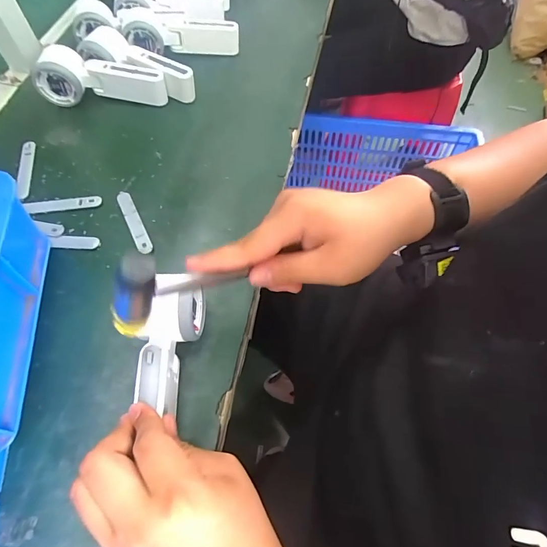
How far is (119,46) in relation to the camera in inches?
19.46

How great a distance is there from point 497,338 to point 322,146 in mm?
931

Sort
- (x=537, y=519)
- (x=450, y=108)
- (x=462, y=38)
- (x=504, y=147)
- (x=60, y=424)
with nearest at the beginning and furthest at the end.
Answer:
(x=537, y=519) → (x=60, y=424) → (x=504, y=147) → (x=462, y=38) → (x=450, y=108)

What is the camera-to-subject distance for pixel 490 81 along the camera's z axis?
5.354ft

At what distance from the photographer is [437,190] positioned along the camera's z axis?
0.298 m

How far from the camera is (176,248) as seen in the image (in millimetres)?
390

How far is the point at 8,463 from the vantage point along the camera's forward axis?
291 millimetres

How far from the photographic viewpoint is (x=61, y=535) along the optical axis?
10.53 inches

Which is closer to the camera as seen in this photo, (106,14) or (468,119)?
(106,14)

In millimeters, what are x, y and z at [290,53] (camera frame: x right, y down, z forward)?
(28, -366, 615)

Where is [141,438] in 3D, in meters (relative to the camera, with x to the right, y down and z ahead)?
(-0.083, 0.104, 0.230)

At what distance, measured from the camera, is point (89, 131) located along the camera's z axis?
0.486 meters

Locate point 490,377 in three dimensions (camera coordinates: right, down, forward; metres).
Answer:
(0.137, 0.066, 0.231)

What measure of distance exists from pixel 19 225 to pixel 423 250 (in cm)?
37.1

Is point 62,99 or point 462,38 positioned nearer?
point 62,99

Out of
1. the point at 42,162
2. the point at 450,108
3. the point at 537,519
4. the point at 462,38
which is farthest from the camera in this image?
the point at 450,108

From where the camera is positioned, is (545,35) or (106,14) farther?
(545,35)

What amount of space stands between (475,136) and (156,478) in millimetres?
1061

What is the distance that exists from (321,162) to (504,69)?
1220mm

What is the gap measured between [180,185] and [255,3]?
1.428 feet

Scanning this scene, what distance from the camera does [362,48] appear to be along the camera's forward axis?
864 millimetres

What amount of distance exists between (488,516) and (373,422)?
0.116 m

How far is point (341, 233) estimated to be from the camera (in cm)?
26.6
